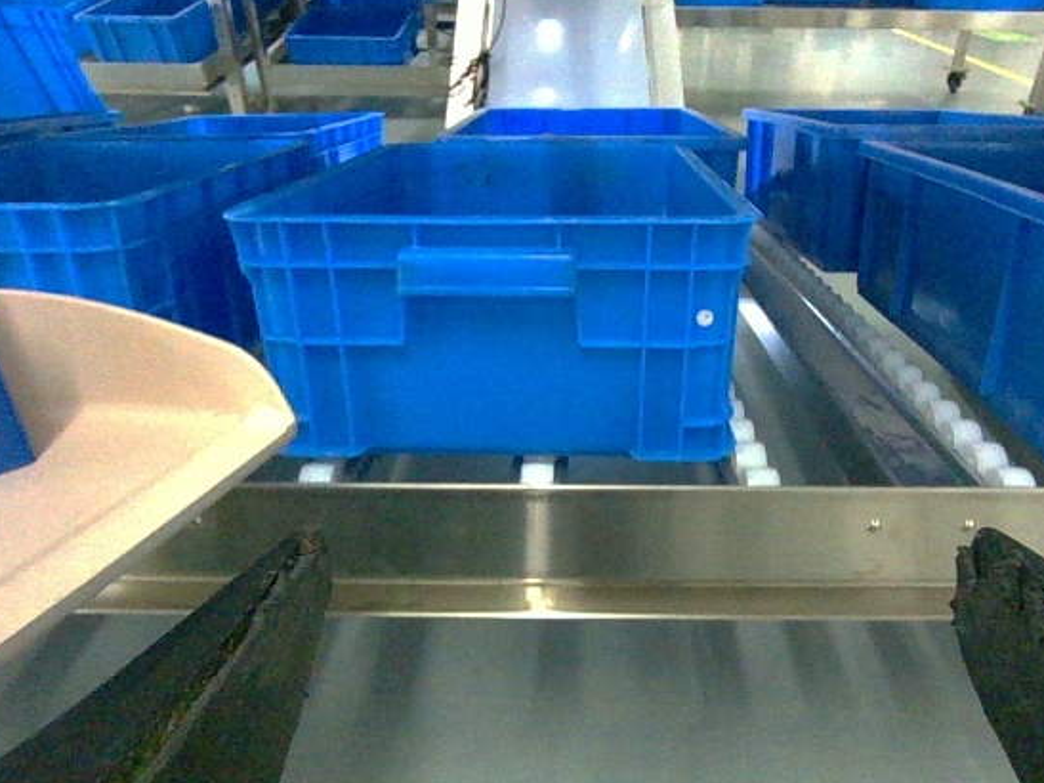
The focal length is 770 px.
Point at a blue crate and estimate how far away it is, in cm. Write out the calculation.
Position in the image: (529, 298)
Edge pixels: (253, 296), (736, 301)
Apparent size = sqrt((736 - 253)**2 + (301 - 296)**2) = 483 px
True size ~ 29.6 cm
Distance = focal length * true size / apparent size = 770 * 29.6 / 483 = 47.2 cm
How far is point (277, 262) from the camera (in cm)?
45.3
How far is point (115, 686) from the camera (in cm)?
7.1
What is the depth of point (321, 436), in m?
0.51
